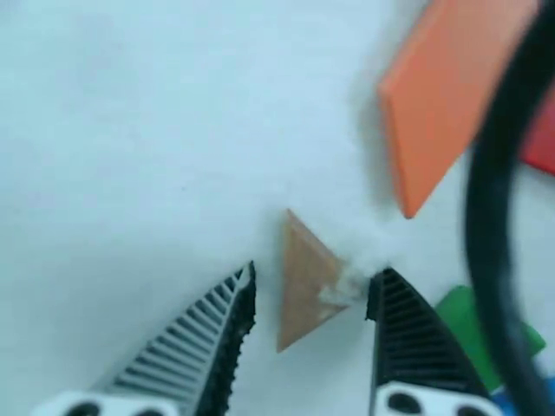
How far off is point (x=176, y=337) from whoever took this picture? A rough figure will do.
about 9 cm

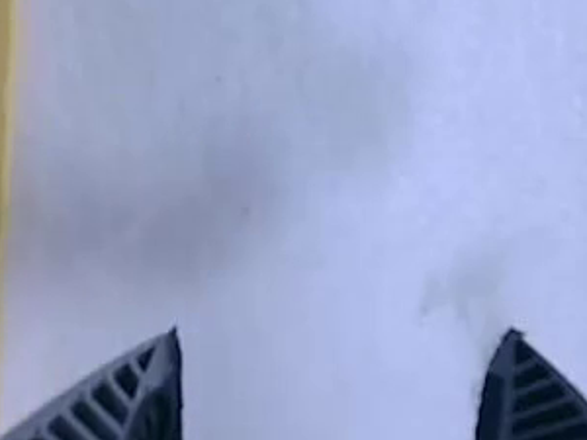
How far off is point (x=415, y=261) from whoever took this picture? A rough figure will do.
about 17 cm

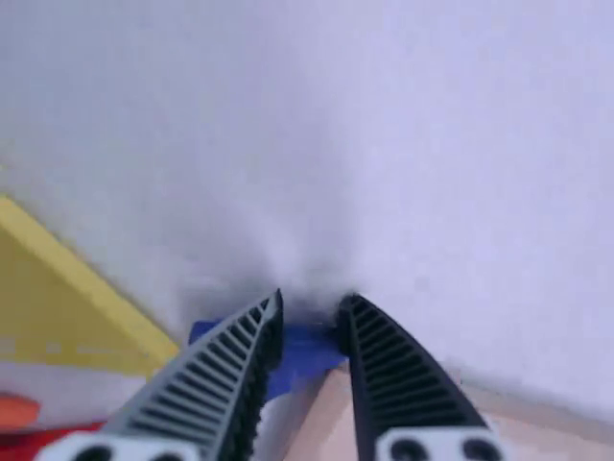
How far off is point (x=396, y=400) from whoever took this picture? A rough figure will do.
about 9 cm

